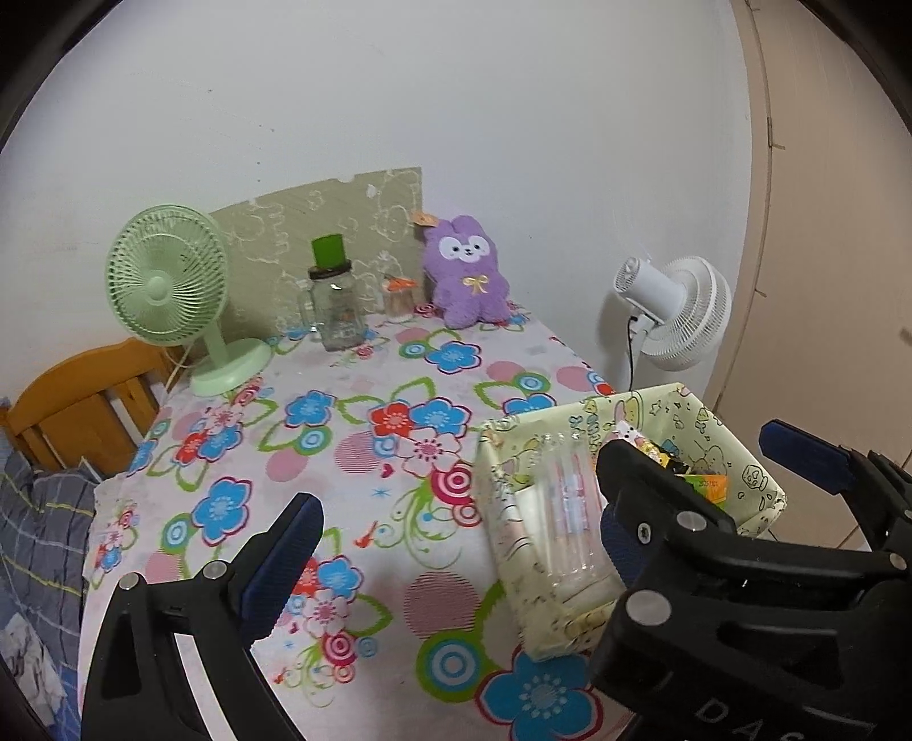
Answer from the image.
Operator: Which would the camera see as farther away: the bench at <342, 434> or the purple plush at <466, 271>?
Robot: the purple plush
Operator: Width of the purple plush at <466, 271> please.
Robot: 12 centimetres
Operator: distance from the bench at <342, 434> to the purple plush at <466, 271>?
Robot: 34 centimetres
